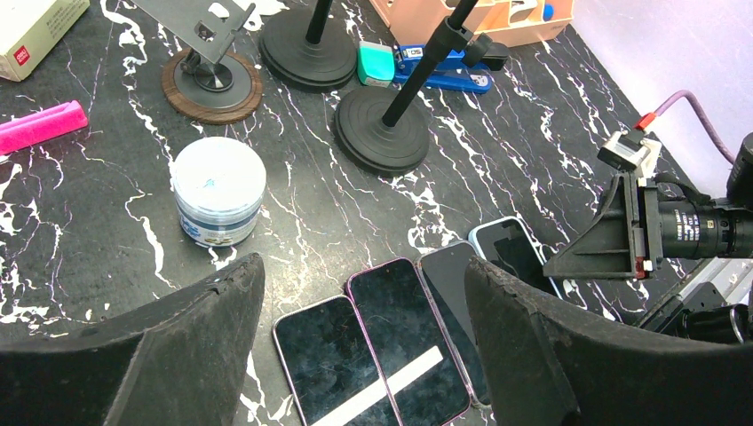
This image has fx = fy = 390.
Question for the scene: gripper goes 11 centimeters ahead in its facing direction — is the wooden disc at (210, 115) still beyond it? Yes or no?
Yes
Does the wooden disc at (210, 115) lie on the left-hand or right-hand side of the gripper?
It's left for the wooden disc at (210, 115).
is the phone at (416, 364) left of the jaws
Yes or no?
No
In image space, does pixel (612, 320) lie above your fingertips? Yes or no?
No.
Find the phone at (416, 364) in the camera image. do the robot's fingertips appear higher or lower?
The robot's fingertips are higher in the camera image.
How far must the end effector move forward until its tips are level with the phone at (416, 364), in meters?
Approximately 0.032 meters.
